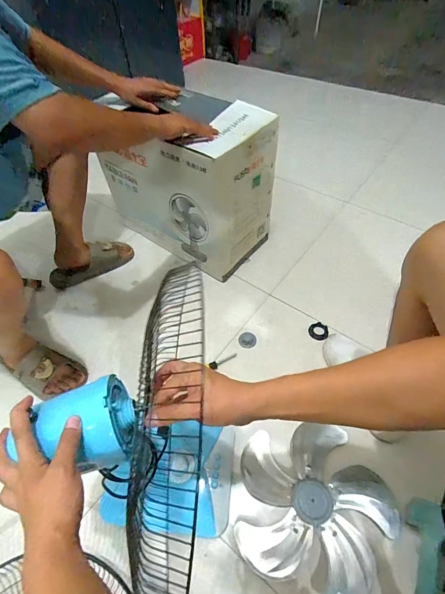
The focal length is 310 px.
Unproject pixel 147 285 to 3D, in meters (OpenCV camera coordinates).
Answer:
(-0.258, -0.040, 1.061)

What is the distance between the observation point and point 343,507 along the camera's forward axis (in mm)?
636

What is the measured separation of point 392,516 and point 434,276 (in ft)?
1.669

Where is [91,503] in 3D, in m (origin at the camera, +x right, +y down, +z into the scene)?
(-0.296, 0.464, 0.694)

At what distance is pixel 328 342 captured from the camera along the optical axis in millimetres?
853

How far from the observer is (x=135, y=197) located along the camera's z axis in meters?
1.076

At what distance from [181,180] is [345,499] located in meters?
0.847

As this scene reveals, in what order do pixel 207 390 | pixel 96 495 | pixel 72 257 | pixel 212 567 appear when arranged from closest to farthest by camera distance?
1. pixel 207 390
2. pixel 212 567
3. pixel 96 495
4. pixel 72 257

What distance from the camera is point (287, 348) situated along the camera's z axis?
2.944ft

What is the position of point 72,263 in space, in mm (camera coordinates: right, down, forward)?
(-523, -117, 1073)

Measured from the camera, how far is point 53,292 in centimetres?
111.2

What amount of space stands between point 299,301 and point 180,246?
0.445 metres

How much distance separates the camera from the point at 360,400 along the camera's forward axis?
341 millimetres

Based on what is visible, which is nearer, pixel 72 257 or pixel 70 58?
pixel 70 58

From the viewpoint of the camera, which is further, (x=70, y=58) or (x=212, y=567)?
(x=70, y=58)

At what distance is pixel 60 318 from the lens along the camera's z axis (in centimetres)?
93.3

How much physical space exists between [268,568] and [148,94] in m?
1.229

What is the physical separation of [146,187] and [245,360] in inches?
24.72

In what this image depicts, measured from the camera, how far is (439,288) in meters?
0.451

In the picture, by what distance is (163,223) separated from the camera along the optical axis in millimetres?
1065

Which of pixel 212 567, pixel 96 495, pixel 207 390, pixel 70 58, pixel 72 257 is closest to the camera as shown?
pixel 207 390

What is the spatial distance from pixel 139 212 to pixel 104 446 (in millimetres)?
913

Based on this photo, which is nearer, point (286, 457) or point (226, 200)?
point (286, 457)
